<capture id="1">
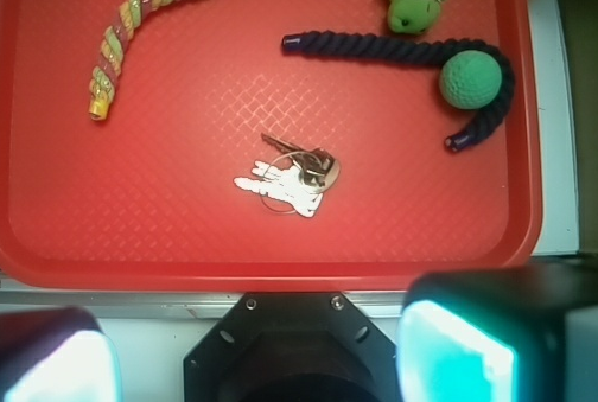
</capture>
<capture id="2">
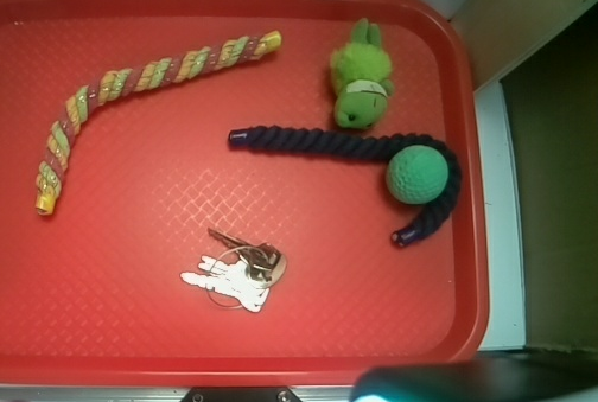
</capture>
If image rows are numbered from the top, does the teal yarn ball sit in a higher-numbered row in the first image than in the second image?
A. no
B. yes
A

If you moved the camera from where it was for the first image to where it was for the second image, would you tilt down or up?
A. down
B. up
B

